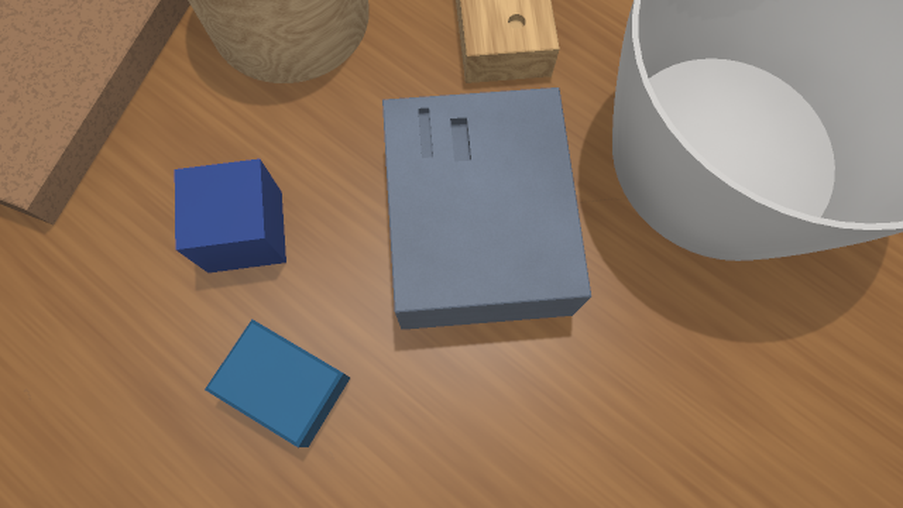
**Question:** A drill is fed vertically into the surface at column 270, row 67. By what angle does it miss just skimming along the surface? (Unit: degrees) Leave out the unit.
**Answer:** 0

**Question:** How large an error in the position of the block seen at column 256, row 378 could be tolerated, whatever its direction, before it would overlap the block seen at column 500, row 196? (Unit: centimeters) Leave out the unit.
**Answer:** 2.8

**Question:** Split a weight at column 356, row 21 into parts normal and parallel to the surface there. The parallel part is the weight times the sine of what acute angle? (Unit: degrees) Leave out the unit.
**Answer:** 90

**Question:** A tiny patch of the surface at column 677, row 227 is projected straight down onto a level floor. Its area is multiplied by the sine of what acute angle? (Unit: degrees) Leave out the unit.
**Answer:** 12

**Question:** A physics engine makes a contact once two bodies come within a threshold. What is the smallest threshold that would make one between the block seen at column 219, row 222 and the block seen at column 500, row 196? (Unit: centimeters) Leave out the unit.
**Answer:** 4.7

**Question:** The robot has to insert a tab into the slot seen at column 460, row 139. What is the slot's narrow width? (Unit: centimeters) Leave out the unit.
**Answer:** 0.7

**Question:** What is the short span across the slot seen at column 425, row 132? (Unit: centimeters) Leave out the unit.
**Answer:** 0.4

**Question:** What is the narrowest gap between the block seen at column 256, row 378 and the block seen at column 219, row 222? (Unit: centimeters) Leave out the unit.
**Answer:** 2.7

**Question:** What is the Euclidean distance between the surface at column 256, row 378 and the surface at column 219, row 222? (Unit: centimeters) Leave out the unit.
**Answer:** 6.1

